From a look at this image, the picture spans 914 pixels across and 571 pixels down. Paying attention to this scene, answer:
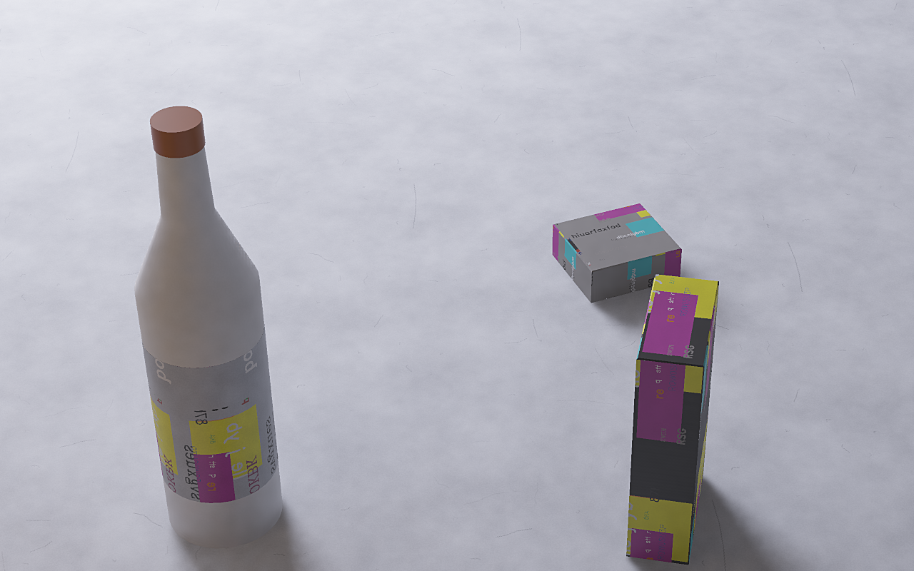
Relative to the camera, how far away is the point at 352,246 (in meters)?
1.440

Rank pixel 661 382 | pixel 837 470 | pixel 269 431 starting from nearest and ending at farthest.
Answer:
pixel 661 382 < pixel 269 431 < pixel 837 470

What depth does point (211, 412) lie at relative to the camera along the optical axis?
1093mm

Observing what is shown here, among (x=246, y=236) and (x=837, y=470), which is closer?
(x=837, y=470)

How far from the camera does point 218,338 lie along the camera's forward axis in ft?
3.486

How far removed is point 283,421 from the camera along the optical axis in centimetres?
126.2

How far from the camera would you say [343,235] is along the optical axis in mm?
1453

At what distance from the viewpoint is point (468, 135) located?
5.180 feet

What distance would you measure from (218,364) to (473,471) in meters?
0.225

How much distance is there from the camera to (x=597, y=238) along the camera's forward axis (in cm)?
138.9

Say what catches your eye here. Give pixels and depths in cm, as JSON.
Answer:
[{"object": "bottle", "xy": [206, 353], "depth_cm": 106.6}]

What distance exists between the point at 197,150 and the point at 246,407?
0.177 meters

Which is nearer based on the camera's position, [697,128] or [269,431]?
[269,431]

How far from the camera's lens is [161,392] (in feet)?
3.590

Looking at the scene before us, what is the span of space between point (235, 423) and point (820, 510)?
391 millimetres

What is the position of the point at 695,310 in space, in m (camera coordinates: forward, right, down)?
(1.088, 0.146, 0.015)

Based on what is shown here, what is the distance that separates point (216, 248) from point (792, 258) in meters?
0.550

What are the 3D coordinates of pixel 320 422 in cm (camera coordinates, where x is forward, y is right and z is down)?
(126.1, -9.7, 9.7)
